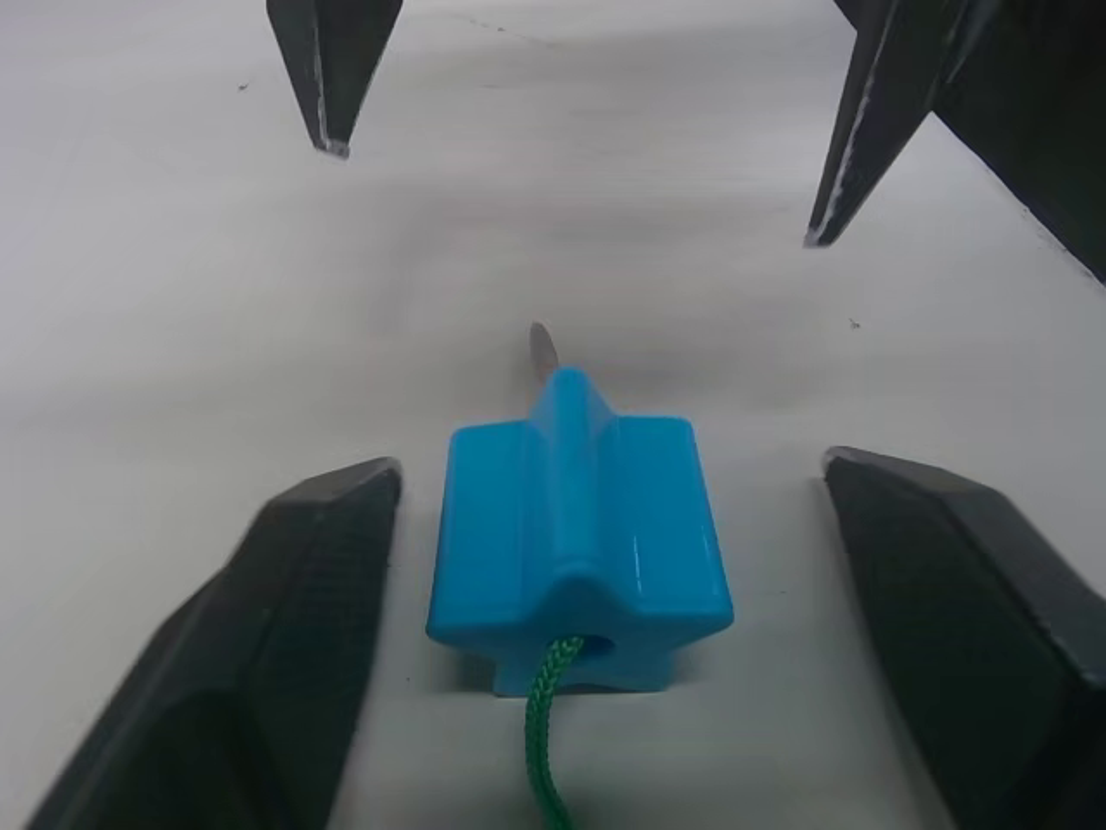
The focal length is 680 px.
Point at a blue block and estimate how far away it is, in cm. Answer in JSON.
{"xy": [579, 538], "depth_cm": 6.7}
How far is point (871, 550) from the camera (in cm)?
8.4
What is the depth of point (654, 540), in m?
0.076
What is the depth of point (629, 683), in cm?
8.3
